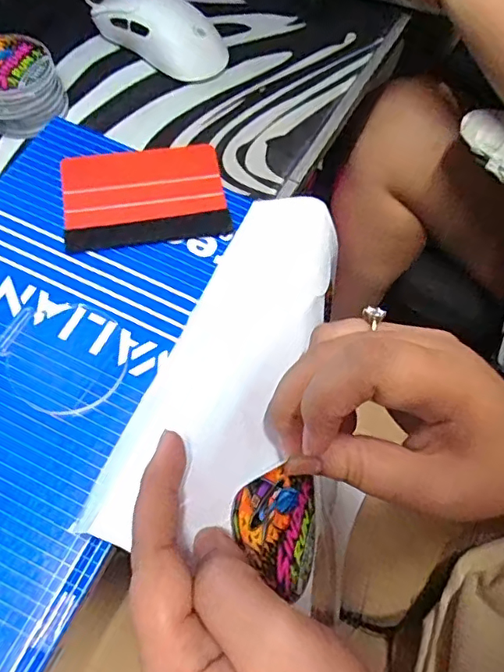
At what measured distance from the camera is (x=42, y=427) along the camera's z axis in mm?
270

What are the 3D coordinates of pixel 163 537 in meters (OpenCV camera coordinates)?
(-0.029, 0.066, 0.173)

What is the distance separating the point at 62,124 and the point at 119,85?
0.325 feet

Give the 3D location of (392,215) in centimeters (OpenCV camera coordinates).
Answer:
(16.7, -14.4, 64.1)

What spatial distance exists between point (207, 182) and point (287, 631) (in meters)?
0.27

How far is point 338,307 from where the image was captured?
747 millimetres

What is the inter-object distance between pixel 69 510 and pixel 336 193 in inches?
20.17

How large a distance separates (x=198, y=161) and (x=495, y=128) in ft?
0.94

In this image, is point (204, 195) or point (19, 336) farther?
point (204, 195)

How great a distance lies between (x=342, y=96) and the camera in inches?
17.12

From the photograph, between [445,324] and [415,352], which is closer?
[415,352]

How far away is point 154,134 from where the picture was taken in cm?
42.9

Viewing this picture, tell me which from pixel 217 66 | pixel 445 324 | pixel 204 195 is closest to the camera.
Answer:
pixel 204 195

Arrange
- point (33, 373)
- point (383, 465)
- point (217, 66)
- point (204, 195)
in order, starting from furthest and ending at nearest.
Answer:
point (217, 66)
point (204, 195)
point (33, 373)
point (383, 465)

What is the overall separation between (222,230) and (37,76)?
0.19 m

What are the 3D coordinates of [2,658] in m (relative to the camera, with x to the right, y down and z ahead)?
(-0.106, 0.137, 0.222)

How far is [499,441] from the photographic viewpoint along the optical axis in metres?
0.19

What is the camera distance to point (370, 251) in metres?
0.68

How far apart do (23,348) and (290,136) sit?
25.5 cm

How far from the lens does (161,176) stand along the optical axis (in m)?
0.35

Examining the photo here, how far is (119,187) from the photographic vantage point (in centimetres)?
33.8

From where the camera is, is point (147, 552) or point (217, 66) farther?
point (217, 66)

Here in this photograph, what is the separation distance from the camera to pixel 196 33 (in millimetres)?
424
